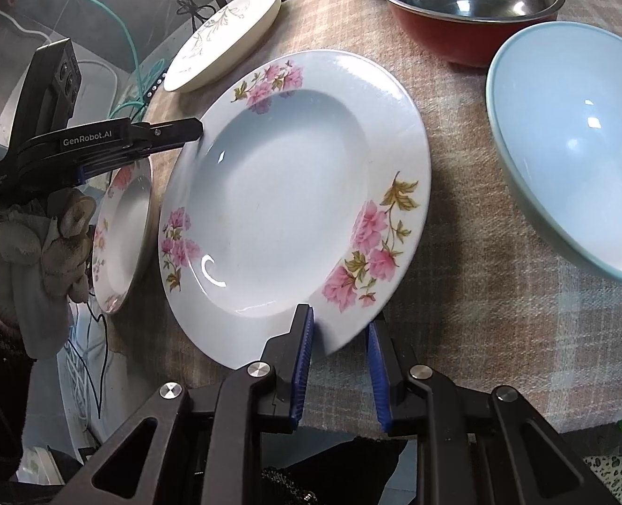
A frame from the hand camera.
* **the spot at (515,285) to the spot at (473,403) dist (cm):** 8
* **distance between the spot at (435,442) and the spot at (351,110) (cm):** 15
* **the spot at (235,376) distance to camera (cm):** 8
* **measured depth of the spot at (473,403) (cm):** 7
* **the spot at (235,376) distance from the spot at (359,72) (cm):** 16
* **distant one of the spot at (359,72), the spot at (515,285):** spot at (359,72)
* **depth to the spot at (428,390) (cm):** 7
